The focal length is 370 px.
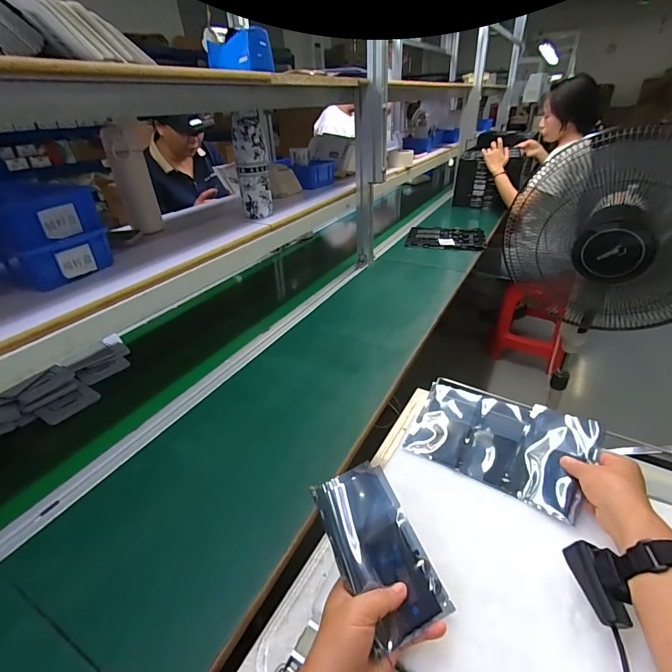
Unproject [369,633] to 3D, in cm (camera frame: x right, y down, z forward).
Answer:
(2.9, 25.1, 31.6)

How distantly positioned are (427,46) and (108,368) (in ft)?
7.944

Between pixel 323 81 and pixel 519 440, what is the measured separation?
2.504 ft

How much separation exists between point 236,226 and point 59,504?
621 millimetres

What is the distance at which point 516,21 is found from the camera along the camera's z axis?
6.803ft

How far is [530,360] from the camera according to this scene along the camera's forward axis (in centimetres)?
180.7

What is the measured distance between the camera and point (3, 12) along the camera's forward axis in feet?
1.271

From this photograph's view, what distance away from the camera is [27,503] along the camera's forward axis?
0.501 metres

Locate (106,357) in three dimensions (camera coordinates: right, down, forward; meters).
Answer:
(-0.469, 0.044, 0.762)

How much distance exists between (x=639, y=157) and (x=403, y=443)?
1296mm

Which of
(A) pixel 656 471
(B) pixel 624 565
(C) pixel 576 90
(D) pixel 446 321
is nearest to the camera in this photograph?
(B) pixel 624 565

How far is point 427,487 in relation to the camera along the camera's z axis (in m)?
0.504

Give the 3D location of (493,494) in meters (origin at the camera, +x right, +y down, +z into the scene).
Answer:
(0.209, 0.209, 0.494)

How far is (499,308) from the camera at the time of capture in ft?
5.952

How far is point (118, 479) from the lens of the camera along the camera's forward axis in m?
0.532

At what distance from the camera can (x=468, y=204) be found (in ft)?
5.492

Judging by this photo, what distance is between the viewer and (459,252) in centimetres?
124.5

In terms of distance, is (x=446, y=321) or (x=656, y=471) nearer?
(x=656, y=471)

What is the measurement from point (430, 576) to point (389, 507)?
7.1 cm

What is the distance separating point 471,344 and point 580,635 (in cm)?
161.8

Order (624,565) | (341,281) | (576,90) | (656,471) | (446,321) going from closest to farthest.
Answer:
(624,565) → (656,471) → (341,281) → (576,90) → (446,321)

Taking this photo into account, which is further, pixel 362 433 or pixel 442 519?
pixel 362 433

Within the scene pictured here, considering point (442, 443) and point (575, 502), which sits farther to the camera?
point (442, 443)
